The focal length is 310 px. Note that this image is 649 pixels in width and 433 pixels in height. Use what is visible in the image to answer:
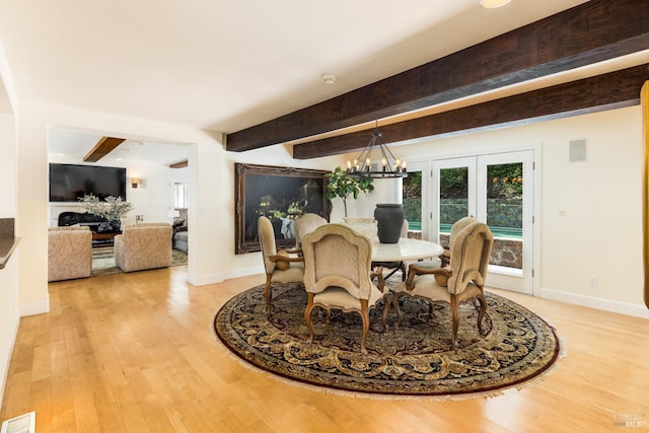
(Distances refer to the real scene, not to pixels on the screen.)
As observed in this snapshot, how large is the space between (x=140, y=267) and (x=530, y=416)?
5983 mm

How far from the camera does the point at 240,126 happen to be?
455 centimetres

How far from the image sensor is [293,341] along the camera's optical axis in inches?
111

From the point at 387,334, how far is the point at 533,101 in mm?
2724

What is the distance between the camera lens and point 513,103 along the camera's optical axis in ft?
10.6

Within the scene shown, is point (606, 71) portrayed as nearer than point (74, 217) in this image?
Yes

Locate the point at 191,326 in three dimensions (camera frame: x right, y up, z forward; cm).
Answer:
(-138, -113, 321)

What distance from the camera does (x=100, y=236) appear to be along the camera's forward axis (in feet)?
26.2

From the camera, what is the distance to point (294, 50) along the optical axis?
2.25 meters

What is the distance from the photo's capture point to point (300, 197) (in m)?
6.22

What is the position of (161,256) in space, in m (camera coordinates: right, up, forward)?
(-3.08, -0.75, 5.87)

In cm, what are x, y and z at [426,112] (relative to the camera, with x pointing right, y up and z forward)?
(130, 133, 396)

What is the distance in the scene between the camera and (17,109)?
331cm

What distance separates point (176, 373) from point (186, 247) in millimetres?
5750

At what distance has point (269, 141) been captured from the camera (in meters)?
4.23

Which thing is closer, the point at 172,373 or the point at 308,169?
the point at 172,373

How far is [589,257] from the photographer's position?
3844 mm

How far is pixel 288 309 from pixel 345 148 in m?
2.84

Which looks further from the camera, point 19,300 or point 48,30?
point 19,300

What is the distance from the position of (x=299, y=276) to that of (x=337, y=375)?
1367 mm

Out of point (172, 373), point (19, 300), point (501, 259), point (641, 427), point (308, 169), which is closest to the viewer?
point (641, 427)

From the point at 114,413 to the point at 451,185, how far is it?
5.03 meters

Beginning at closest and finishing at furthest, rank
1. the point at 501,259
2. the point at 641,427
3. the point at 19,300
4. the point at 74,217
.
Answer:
the point at 641,427, the point at 19,300, the point at 501,259, the point at 74,217
